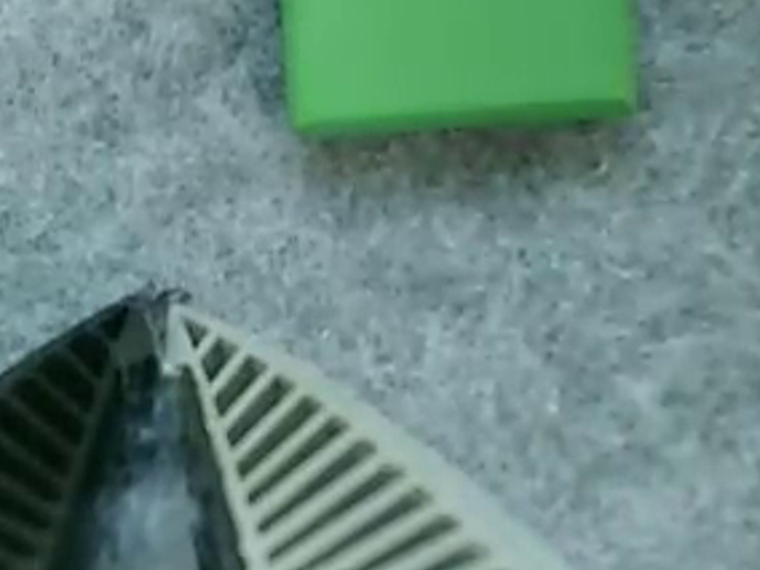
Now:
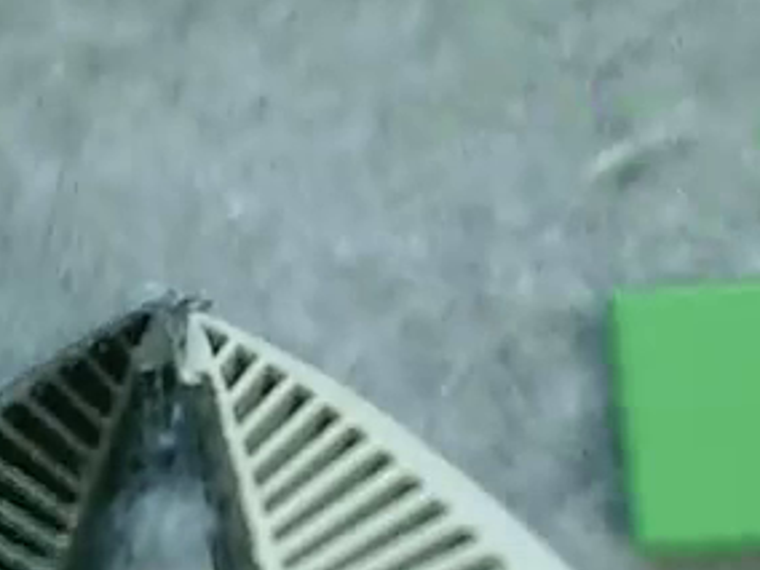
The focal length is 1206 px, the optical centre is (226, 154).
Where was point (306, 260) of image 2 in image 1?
out of view
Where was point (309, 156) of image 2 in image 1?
out of view
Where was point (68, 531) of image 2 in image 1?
on the gripper
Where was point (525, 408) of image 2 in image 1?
out of view
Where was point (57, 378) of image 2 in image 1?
on the gripper
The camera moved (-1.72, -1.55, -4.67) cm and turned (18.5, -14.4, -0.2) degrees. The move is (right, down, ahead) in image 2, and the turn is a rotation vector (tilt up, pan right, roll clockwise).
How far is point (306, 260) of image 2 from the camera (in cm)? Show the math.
Same point in image 1: out of view, so can't triangulate
Depth ≈ 19.9 cm
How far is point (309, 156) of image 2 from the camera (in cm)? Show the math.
Same point in image 1: out of view, so can't triangulate
Depth ≈ 20.6 cm
